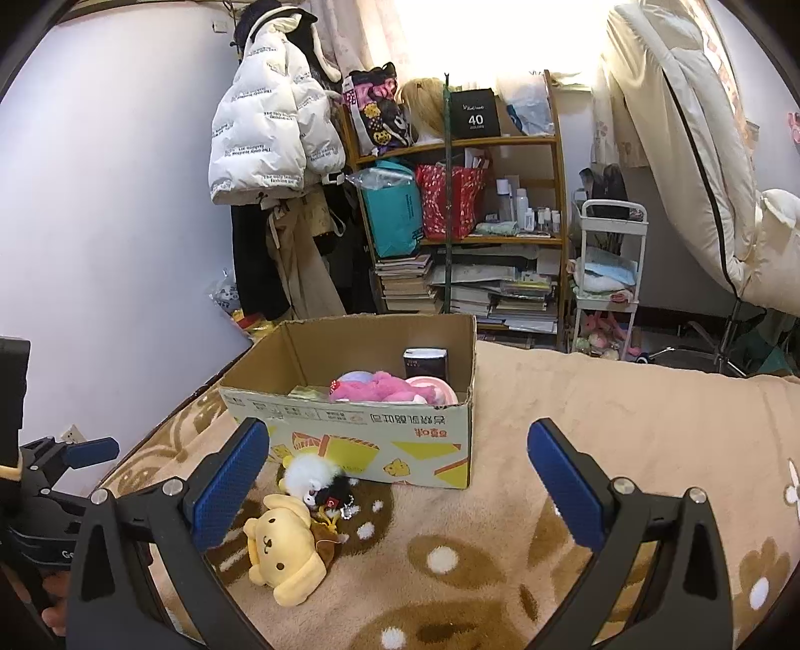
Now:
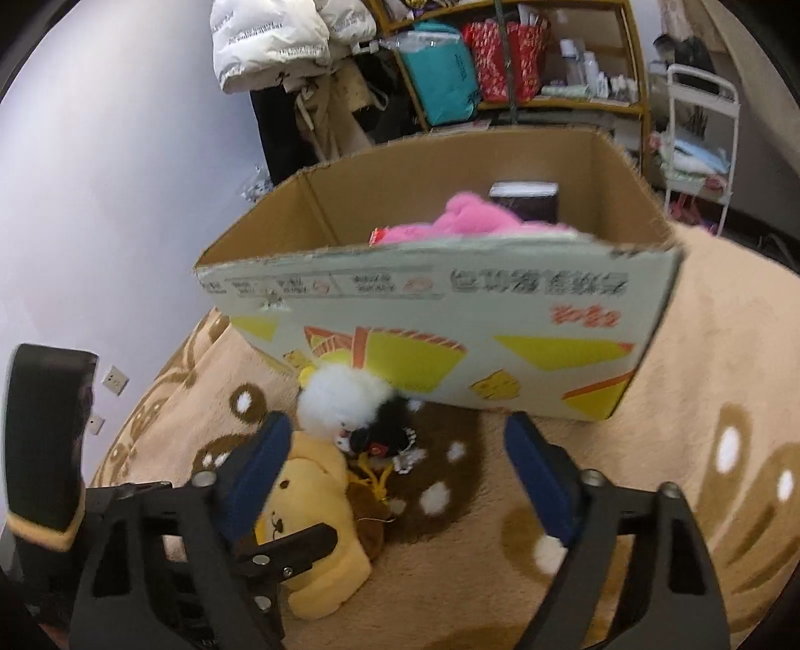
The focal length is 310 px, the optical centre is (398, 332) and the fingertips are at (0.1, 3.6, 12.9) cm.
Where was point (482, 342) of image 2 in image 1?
[386, 444]
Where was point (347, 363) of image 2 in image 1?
[315, 453]
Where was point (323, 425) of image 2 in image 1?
[301, 487]
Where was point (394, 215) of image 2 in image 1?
[344, 360]
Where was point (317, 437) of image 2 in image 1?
[292, 496]
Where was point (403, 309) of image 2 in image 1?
[349, 428]
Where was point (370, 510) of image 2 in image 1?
[326, 537]
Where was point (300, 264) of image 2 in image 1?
[300, 402]
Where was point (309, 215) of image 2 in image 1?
[286, 353]
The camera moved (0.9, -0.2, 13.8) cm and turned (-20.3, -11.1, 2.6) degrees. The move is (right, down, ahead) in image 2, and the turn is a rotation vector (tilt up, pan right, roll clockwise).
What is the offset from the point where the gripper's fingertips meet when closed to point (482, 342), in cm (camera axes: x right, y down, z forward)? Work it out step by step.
Match in image 1: (386, 444)
Lens distortion: small
Corrected for the turn = (386, 444) rotated by (20.3, 11.1, -2.6) degrees = (448, 329)
Disparity in x = 448 - 482 = -34 px
Pixels from centre = 448 - 398 = 50 px
Depth = (focal length × move right - pixels from centre × move ahead) / disparity = (310 × 0.9 - 50 × 13.8) / (-34) = (279 - 690) / (-34) = -411 / (-34) = 12.1 cm
Right of the camera = (x - centre x) × depth / focal length = (482 - 398) × 12.1 / 310 = 3.3 cm
Down from the camera = (y - centre y) × depth / focal length = (342 - 332) × 12.1 / 310 = 0.4 cm
Offset = (right, down, depth) - fingertips = (3.3, 0.4, 12.1) - (0.1, 3.6, 12.9) = (3.2, -3.2, -0.8) cm
Between the fingers? no
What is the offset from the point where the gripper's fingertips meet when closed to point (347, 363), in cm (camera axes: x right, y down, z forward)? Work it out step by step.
Match in image 1: (315, 453)
Lens distortion: too large to triangulate
Estimated depth ≈ 17.0 cm
Right of the camera = (x - centre x) × depth / focal length = (347 - 398) × 17.0 / 310 = -2.8 cm
Down from the camera = (y - centre y) × depth / focal length = (363 - 332) × 17.0 / 310 = 1.7 cm
Offset = (right, down, depth) - fingertips = (-2.8, 1.7, 17.0) - (0.1, 3.6, 12.9) = (-2.9, -1.9, 4.1) cm
Between the fingers? no
